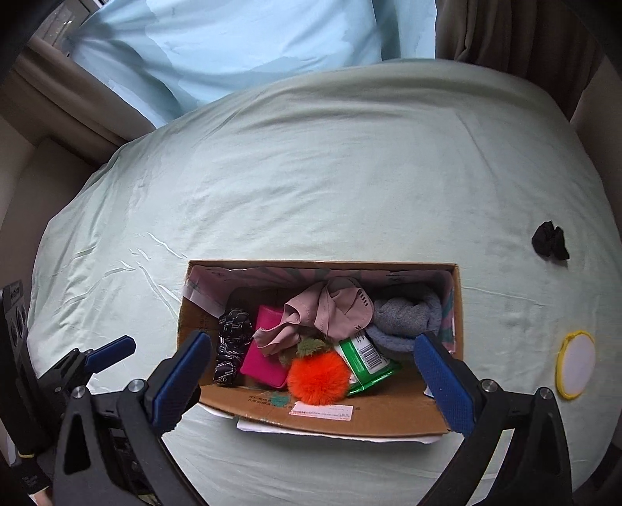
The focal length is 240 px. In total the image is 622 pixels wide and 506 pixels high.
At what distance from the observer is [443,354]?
0.280ft

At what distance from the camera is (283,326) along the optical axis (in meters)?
0.25

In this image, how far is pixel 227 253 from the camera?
1.264 ft

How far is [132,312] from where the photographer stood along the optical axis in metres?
0.41

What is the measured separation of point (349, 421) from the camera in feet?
0.62

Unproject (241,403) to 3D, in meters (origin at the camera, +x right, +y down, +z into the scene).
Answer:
(-0.079, 0.168, 0.223)

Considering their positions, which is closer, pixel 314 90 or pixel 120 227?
pixel 314 90

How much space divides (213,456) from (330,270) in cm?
36.7

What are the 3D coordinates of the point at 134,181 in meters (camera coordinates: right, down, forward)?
(-0.566, -0.238, 0.593)

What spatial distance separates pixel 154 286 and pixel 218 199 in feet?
0.71

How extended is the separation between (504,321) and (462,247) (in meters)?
0.12

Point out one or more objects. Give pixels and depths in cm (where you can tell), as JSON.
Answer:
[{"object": "small black scrunchie", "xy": [550, 241]}, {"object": "pale green bed", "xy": [350, 194], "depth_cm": 36.0}, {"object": "open cardboard box", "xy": [334, 419], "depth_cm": 19.5}]

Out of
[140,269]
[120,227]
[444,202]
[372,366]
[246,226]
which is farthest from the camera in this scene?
[120,227]

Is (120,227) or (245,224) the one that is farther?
(120,227)

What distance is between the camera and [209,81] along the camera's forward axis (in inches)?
27.82

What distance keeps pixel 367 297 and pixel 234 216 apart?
28.0cm

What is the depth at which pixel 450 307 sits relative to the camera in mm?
201

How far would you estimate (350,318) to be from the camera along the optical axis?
0.817 feet
